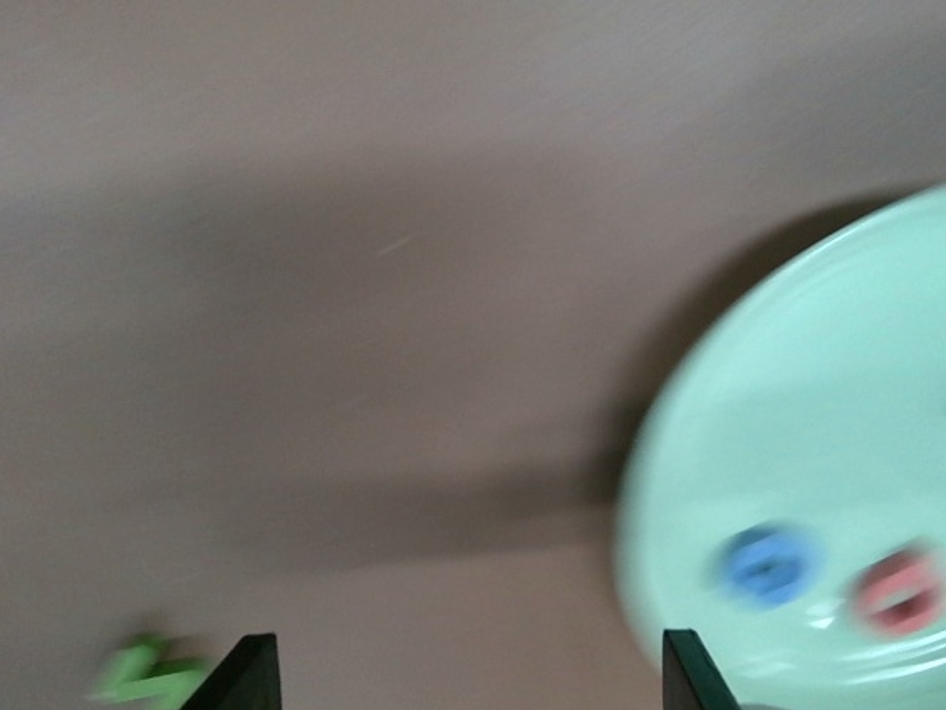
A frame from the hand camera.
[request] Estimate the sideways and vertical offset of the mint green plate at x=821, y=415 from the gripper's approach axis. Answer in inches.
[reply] Right: 4.4 inches / up: 2.0 inches
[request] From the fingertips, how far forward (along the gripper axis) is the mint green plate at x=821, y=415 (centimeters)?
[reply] 5.4 centimeters
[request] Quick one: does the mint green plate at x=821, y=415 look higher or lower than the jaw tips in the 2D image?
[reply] Higher
